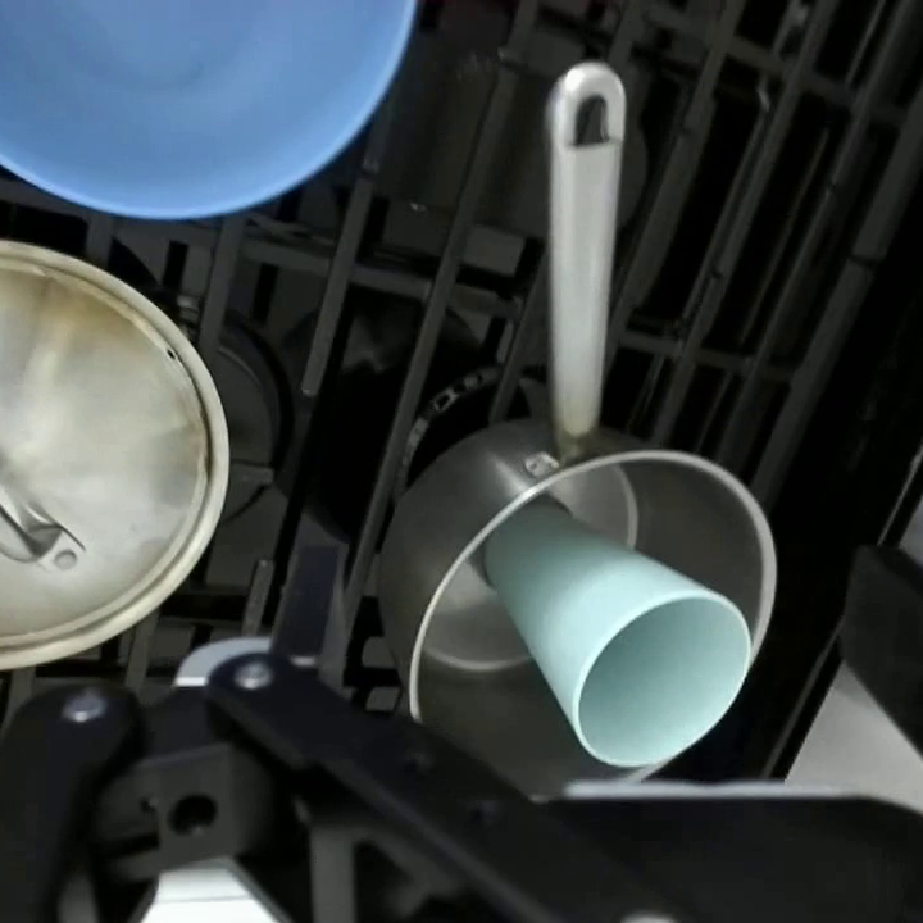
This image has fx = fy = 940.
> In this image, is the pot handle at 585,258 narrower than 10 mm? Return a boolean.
False
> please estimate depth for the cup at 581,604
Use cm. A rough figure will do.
About 41 cm.
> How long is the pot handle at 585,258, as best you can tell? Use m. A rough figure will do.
About 0.15 m.
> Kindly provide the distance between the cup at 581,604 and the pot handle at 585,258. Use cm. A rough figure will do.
About 15 cm.
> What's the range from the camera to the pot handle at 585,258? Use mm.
About 344 mm.
